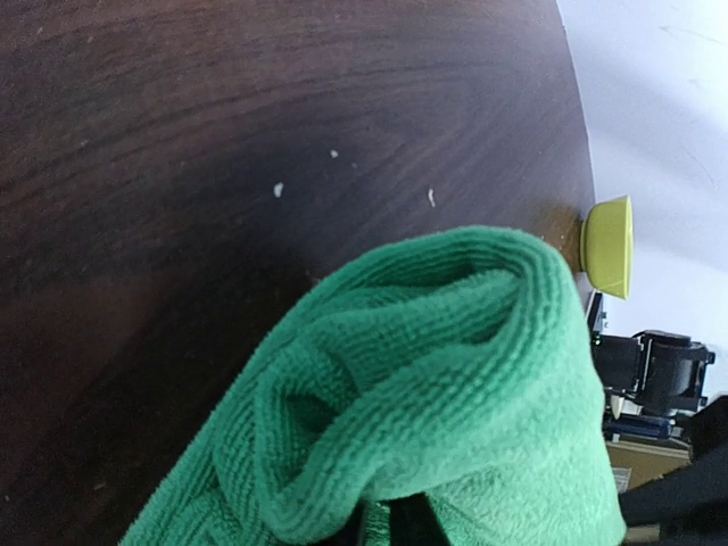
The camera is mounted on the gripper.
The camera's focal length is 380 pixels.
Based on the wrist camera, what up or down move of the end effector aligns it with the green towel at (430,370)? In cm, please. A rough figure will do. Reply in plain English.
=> About 5 cm up.
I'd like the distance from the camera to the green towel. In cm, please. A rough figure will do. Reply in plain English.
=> Maybe 6 cm.
